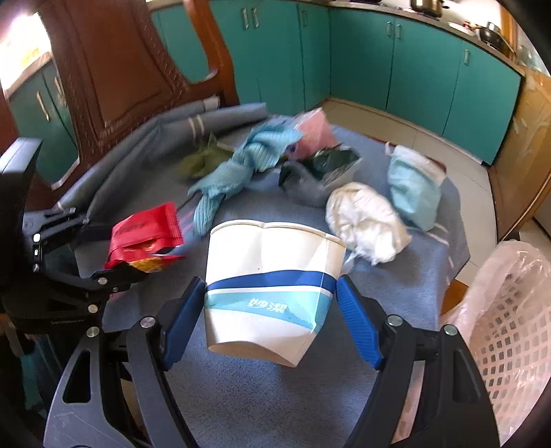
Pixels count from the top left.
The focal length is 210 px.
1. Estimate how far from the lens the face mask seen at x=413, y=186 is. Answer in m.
0.158 metres
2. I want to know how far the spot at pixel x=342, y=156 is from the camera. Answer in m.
0.165 metres
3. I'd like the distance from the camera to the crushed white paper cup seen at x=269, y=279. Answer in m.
0.102 metres
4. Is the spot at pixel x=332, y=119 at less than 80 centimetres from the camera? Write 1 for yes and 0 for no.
0
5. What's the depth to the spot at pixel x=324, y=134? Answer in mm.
200 millimetres
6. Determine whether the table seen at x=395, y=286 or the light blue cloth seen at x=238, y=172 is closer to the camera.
the table
